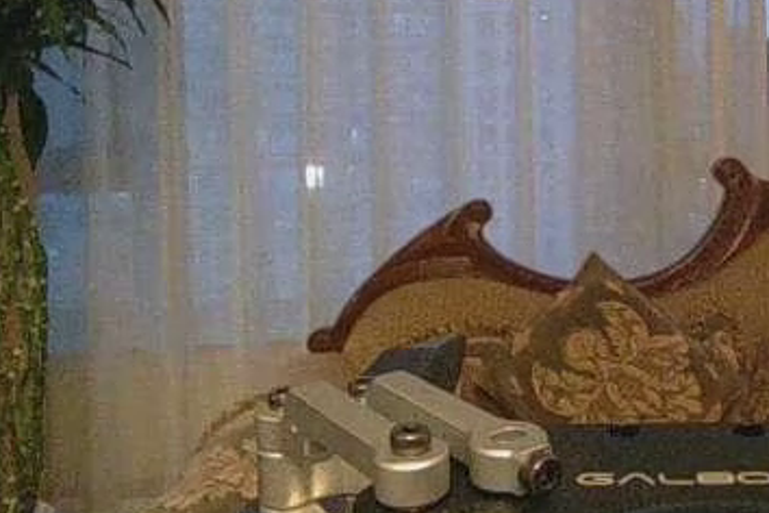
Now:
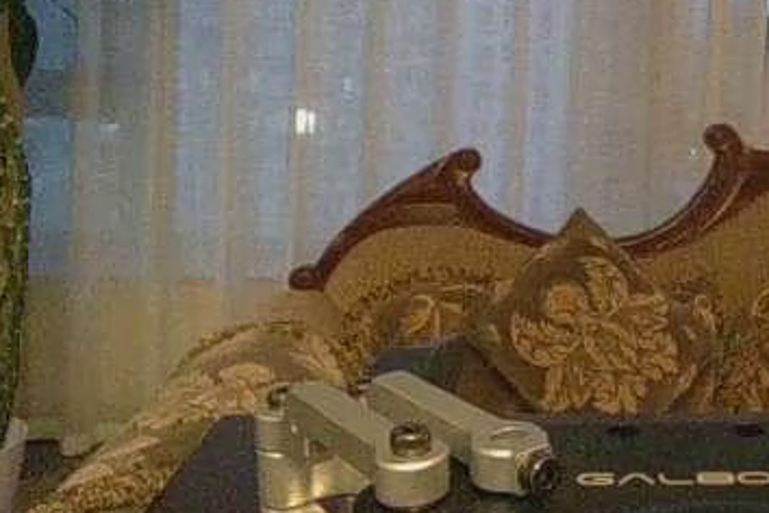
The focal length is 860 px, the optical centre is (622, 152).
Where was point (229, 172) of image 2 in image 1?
[241, 237]
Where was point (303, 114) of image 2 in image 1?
[312, 172]
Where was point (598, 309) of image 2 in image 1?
[618, 354]
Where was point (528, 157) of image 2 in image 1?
[539, 202]
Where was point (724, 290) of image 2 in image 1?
[744, 325]
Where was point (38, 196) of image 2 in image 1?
[54, 275]
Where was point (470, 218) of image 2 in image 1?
[484, 269]
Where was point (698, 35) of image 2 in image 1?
[699, 69]
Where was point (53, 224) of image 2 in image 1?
[70, 302]
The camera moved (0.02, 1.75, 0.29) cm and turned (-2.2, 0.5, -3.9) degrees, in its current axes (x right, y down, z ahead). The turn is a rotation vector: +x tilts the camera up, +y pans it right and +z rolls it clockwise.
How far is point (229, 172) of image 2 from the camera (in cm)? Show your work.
In image 1: (241, 237)
Lens distortion: small
With the camera's turn undone = (241, 237) rotated by (2.2, -0.5, 3.9) degrees = (229, 178)
Shift in y = 178 - 172 = 6 px, too small to triangulate
Depth: about 233.8 cm
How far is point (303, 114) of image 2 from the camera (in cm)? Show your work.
In image 1: (312, 172)
Lens distortion: small
With the camera's turn undone = (312, 172) rotated by (2.2, -0.5, 3.9) degrees = (304, 118)
Shift in y = 118 - 114 = 4 px, too small to triangulate
Depth: about 236.1 cm
